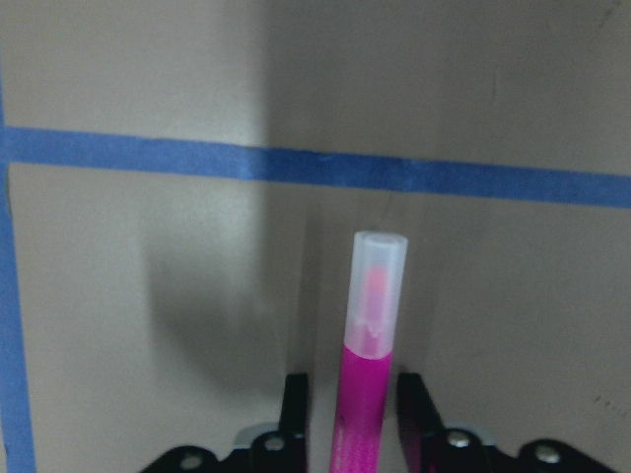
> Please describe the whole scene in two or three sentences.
A pink pen or marker with a translucent cap points up from the bottom of the view, with a black gripper finger on either side of it. Strips of blue tape run across the plain greyish surface above it and down the left edge. Soft shadows and a patch of reflected light fall on the surface.
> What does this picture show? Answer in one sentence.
A bright pink pen or marker with a clear cap lies between two black gripper fingers on a greyish surface marked with blue tape.
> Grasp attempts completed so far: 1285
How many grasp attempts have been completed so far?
1285 grasp attempts
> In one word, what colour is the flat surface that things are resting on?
Grey
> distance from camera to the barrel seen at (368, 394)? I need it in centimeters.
14.5
